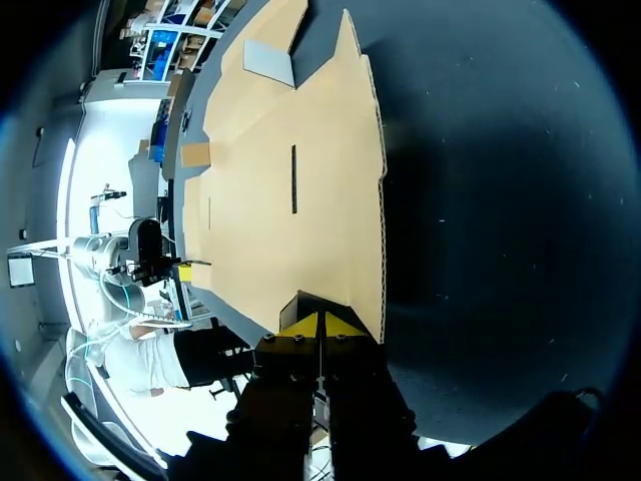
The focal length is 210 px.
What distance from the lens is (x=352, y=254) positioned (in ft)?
0.313

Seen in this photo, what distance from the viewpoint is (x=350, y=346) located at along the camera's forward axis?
0.246 feet

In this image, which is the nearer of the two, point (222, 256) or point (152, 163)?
point (222, 256)

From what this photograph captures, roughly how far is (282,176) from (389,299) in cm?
9.7

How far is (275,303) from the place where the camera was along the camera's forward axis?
0.138 metres

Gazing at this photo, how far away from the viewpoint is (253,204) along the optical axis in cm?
15.6

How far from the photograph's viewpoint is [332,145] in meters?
0.101

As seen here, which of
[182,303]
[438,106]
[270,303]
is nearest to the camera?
[438,106]

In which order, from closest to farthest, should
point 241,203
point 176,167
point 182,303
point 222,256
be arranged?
point 241,203 < point 222,256 < point 176,167 < point 182,303

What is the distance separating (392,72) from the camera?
2.83 inches

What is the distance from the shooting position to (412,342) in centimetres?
7.9

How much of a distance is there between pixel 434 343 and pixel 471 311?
0.071ft

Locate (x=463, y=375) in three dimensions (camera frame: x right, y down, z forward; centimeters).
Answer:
(5.9, 5.7, 6.1)

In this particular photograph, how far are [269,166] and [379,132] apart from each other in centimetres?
9.0

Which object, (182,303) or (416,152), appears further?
(182,303)

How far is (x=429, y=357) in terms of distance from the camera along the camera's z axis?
73 millimetres

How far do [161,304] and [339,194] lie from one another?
326.3 cm

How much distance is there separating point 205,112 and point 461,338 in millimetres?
466

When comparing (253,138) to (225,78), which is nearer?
(253,138)

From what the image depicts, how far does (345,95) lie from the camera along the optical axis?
0.091 metres

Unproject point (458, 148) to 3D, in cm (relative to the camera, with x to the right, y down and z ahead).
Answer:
(5.0, -3.4, 6.0)

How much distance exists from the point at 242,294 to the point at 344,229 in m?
0.129

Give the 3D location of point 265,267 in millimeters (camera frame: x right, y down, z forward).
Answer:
(-40, 19, 146)
